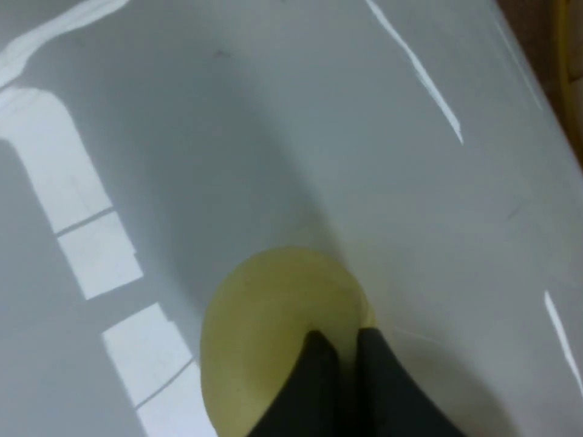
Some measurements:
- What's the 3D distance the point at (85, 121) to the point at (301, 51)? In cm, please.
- Best guess: 7.0 centimeters.
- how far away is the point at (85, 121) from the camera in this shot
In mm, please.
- Approximately 172 millimeters.
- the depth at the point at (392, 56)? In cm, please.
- Approximately 14.5 centimeters.
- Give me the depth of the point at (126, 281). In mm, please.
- Approximately 174 millimeters.
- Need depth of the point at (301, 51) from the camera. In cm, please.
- Looks like 15.4 centimeters.
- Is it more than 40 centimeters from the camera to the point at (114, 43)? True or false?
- false
